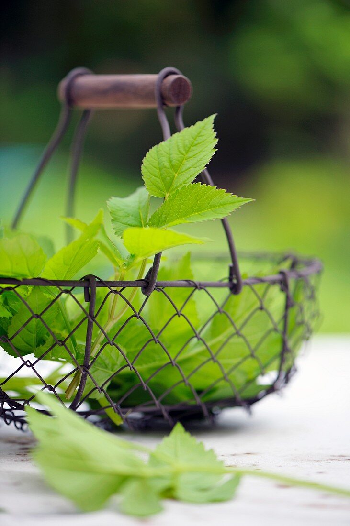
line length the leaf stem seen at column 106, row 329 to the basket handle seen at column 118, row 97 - 23.7 centimeters
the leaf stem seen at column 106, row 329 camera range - 57.0 centimeters
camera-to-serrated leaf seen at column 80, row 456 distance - 47.5 centimeters
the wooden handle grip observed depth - 71.2 centimeters
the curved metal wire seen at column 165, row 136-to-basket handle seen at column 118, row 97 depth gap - 11.5 centimeters
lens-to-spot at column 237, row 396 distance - 65.6 centimeters
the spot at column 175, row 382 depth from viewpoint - 65.0 centimeters
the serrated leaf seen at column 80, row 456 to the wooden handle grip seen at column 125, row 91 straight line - 33.9 centimeters
